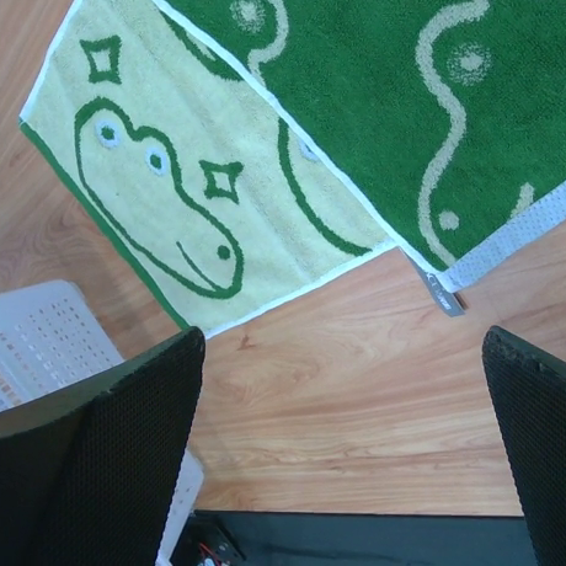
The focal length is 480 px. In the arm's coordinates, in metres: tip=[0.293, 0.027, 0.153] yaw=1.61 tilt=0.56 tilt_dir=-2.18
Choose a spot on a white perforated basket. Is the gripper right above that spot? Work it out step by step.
White perforated basket: pixel (32, 331)
Spot straight below the gripper: (458, 192)
Offset right in the picture ~ -0.349 m
Offset up in the picture ~ -0.170 m
Picture right, in the arm's axes = (cos(yaw), sin(yaw)) = (cos(1.61), sin(1.61)) = (-0.039, 0.999)
Picture up, in the arm's axes = (-sin(yaw), cos(yaw)) = (-0.999, -0.039)
Move = offset right * picture right + offset up * picture up = -0.349 * (-0.039, 0.999) + (-0.170) * (-0.999, -0.039) = (0.183, -0.342) m
New position = tip + move = (0.293, 0.027) + (0.183, -0.342) = (0.476, -0.315) m
Length of the move = sqrt(0.183**2 + (-0.342)**2) = 0.388 m
Lined up (within 0.02 m)? 0.388 >= 0.02, so no
